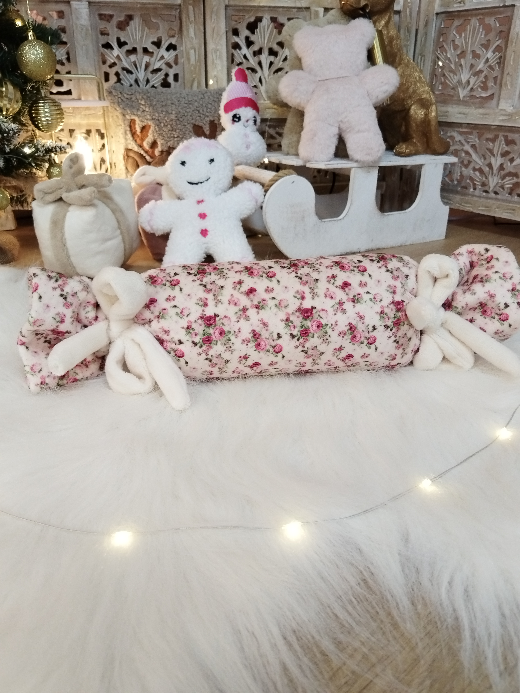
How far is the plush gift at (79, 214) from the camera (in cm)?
85.3
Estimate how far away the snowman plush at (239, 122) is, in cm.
98.6
